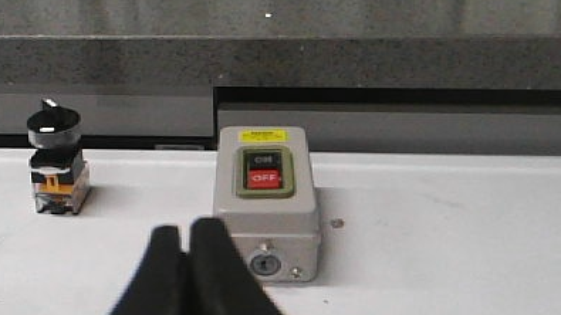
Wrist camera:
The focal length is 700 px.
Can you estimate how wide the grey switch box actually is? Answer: 5.6 cm
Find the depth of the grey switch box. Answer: 38.4 cm
